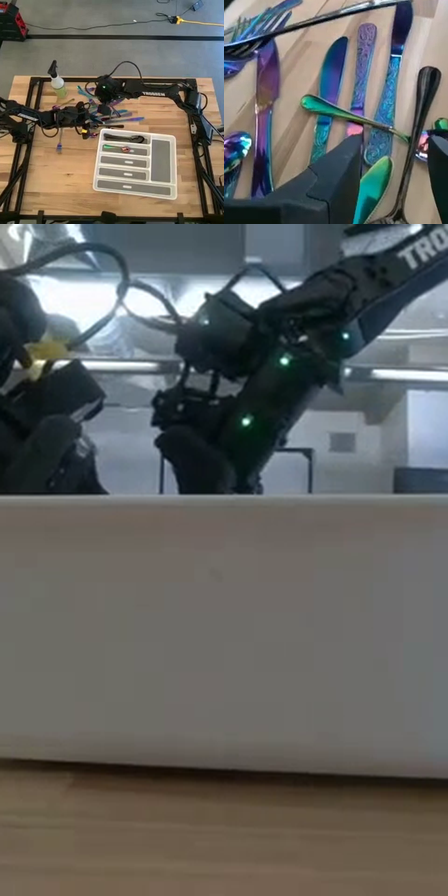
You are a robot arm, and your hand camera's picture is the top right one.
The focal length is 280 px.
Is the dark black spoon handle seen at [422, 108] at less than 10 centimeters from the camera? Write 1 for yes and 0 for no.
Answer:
0
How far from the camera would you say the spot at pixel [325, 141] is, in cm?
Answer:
20.7 centimeters.
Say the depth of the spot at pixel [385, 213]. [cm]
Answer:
16.9 centimeters.
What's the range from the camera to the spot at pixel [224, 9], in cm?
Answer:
12.8 centimeters.
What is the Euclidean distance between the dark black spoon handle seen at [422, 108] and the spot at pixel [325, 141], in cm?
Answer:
8.1 centimeters.
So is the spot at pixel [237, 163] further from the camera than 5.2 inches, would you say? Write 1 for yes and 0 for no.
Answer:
1
